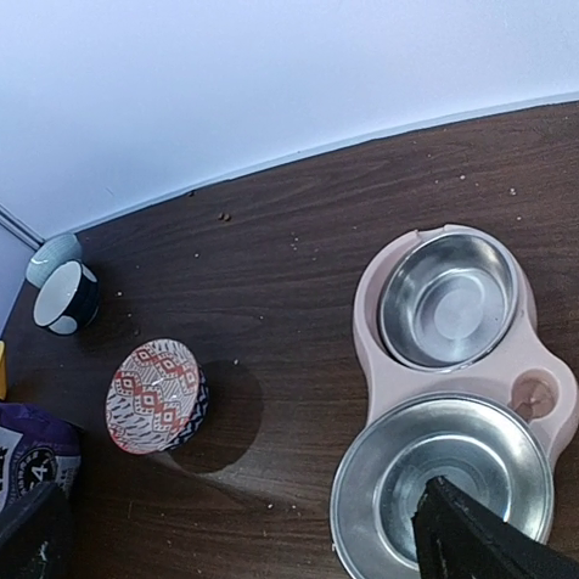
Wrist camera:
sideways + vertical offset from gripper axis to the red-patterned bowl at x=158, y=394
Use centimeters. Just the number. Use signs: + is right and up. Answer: -7.7, -16.1
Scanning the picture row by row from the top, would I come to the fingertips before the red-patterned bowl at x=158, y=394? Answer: no
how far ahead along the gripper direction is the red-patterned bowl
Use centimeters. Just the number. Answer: 25.0
